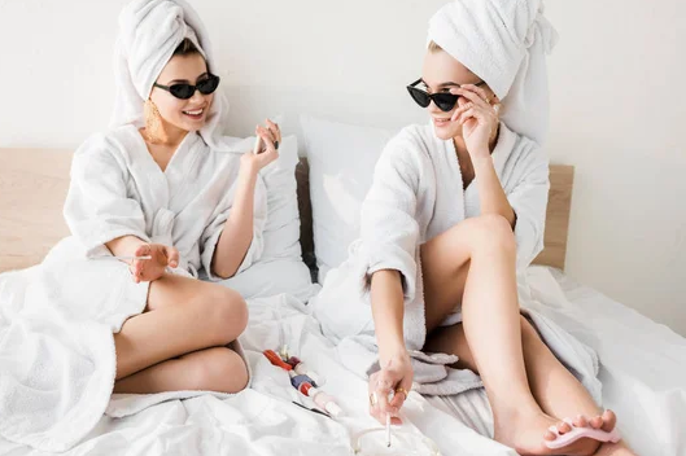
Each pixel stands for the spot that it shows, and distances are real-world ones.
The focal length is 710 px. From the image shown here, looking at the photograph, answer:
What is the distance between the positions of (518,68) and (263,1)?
0.83 m

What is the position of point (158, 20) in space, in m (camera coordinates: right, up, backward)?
(-0.43, 0.49, -1.65)

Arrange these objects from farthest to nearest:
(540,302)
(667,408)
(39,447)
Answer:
(540,302) → (667,408) → (39,447)

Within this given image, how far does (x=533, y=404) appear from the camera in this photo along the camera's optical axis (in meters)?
1.12

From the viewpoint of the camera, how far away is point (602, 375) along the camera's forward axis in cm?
135

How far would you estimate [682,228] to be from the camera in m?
2.25

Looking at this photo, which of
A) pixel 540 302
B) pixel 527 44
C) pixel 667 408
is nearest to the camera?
pixel 667 408

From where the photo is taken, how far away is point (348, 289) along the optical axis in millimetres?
1488

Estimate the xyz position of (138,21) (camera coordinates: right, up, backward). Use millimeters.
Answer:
(-485, 490, -1671)

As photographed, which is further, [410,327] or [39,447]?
[410,327]

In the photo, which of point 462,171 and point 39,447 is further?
point 462,171

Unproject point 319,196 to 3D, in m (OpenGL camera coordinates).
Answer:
(-0.06, 0.09, -1.91)

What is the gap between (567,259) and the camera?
7.31 ft

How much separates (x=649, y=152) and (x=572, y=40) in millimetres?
428

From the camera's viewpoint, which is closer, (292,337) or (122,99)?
(292,337)

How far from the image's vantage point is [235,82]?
2.00 metres

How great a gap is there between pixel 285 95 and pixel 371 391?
3.70 ft

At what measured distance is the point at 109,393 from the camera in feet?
3.70

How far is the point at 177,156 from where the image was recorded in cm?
172

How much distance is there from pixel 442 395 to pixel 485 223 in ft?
1.06

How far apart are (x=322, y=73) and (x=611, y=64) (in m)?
0.87

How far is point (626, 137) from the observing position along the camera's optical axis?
2175mm

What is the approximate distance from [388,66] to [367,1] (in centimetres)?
19
